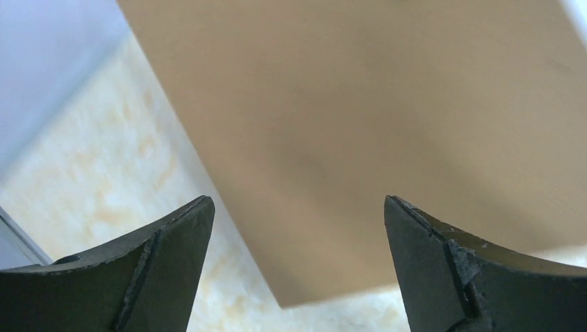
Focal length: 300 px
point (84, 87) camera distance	0.428 m.
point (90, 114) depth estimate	0.423 m.
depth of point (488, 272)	0.069 m.
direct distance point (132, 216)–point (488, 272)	0.435 m.
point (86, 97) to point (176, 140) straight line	0.152 m.
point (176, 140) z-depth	0.411 m.
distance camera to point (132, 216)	0.406 m.
